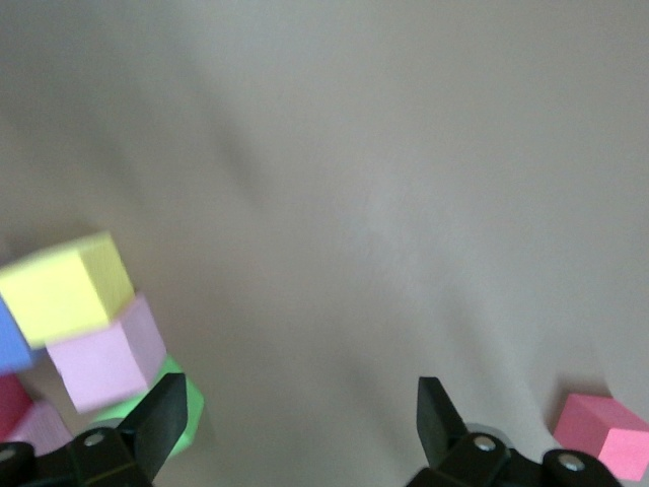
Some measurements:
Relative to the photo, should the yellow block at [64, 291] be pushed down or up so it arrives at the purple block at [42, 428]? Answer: Down
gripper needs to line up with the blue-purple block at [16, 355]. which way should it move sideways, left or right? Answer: Left
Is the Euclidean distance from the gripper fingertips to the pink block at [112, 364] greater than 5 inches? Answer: Yes
